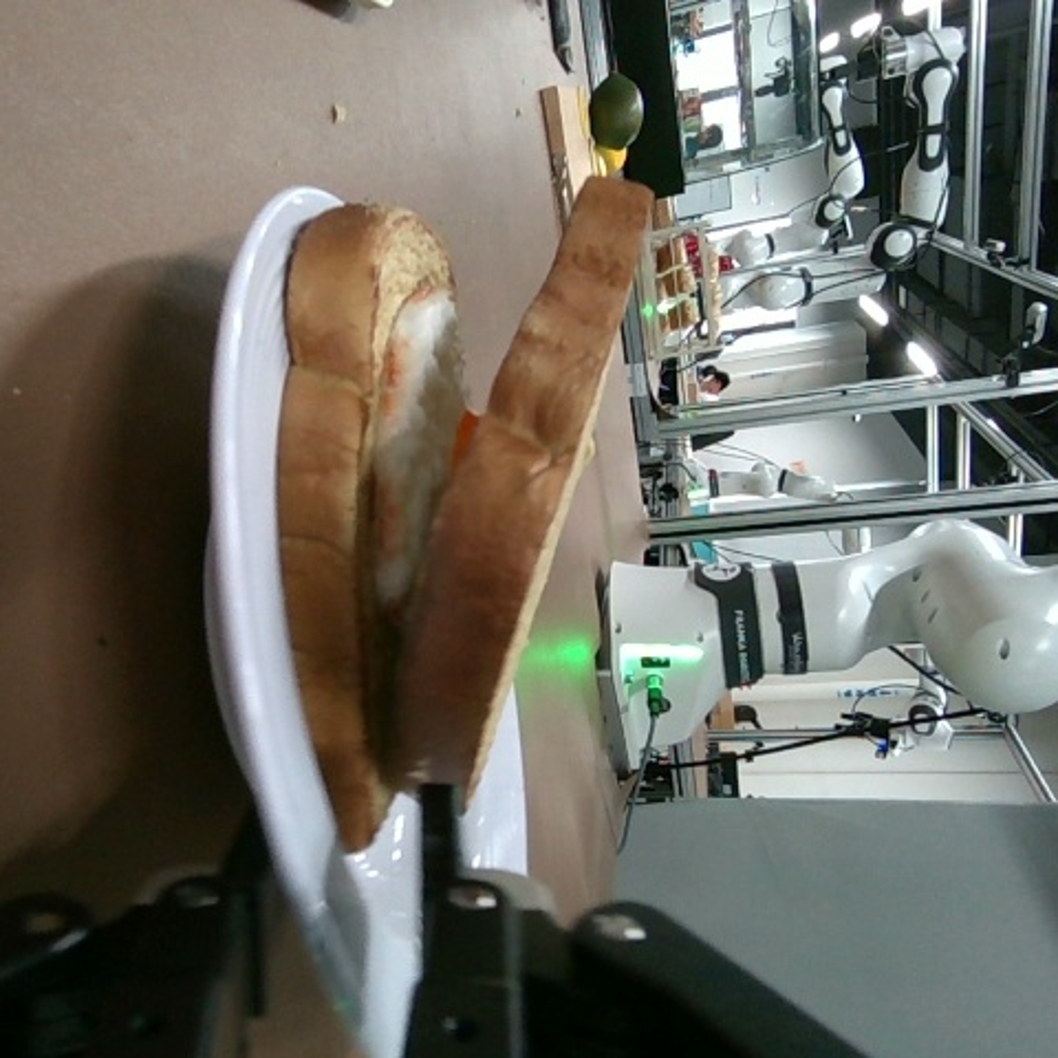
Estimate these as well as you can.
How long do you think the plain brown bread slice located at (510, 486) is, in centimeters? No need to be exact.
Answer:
Somewhere around 13 centimeters.
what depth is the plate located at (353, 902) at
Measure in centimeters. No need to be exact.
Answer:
It's about 13 centimeters away.
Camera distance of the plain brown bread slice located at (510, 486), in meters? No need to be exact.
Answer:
Around 0.14 meters.
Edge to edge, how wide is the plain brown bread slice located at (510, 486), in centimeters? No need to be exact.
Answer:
Around 2 centimeters, I'd say.
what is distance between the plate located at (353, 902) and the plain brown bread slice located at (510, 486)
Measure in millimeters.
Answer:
70 millimeters
